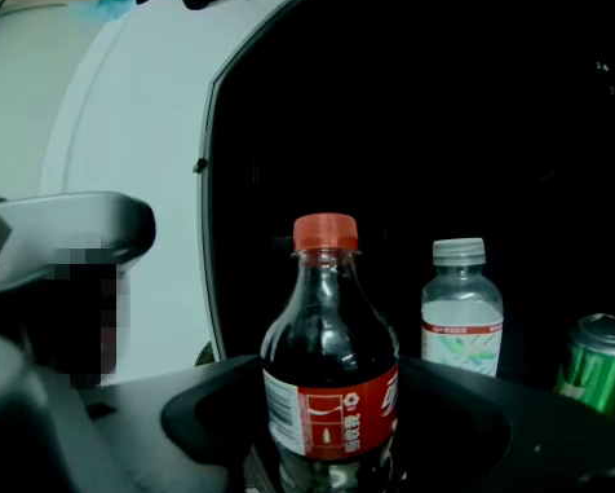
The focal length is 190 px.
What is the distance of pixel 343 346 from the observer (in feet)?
0.19

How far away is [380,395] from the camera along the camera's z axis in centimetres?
5.4

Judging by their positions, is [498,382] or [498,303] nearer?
[498,382]

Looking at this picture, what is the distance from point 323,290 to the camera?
0.235 ft

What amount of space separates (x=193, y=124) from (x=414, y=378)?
1.00 meters

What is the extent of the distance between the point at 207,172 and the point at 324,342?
0.499 feet

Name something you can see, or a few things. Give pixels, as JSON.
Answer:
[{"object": "dark fridge", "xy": [570, 133]}]

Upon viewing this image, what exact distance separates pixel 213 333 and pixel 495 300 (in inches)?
8.67

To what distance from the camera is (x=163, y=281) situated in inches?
22.44

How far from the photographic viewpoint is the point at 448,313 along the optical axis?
11.2 cm

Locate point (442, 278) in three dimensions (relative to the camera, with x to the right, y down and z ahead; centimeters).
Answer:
(10.4, 2.4, 12.8)

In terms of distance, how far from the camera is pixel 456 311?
0.11m

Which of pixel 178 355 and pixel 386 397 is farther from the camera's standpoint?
pixel 178 355

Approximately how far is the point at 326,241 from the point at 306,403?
0.06 meters

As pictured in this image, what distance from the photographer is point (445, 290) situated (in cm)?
12.2

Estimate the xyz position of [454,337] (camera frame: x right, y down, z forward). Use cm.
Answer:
(10.2, 6.3, 10.5)

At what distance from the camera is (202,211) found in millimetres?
151

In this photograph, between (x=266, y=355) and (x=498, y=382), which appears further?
(x=266, y=355)
